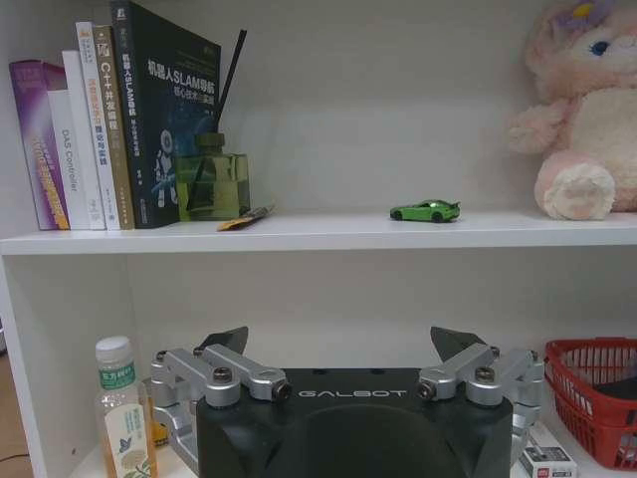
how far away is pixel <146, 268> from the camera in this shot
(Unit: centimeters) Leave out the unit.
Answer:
69.4
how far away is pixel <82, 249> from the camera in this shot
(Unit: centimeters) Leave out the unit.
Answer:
43.9
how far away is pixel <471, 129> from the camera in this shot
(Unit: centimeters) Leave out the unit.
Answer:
60.2
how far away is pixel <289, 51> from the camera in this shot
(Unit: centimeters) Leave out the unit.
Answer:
59.9
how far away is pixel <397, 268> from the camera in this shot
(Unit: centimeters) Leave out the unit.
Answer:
65.6
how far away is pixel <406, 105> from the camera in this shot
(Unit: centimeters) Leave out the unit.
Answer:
60.2
